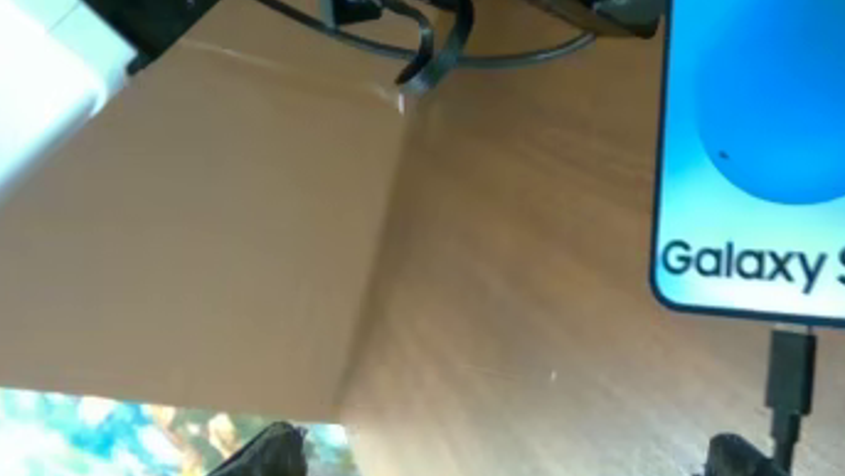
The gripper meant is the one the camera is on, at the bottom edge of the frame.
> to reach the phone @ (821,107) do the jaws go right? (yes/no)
Yes.
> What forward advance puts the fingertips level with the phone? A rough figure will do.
0.10 m.
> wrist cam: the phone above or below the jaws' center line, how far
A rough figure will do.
Up by 0.01 m.
